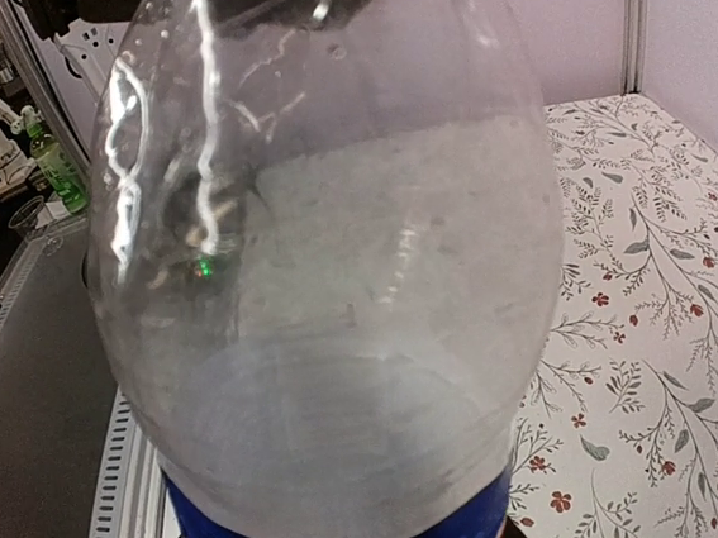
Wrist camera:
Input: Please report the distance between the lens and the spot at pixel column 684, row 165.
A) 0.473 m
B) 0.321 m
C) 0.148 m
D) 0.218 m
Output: A
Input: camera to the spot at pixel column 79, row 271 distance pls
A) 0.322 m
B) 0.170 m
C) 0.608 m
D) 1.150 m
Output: C
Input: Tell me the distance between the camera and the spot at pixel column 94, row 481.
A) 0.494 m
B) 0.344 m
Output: B
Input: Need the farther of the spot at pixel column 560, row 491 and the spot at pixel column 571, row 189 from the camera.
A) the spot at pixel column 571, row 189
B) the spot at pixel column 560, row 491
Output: A
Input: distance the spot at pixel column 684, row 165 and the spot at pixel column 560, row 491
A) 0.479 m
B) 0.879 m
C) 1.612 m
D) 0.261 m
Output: A
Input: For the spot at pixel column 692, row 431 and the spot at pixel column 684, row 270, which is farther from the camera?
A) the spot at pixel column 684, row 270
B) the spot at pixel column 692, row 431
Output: A
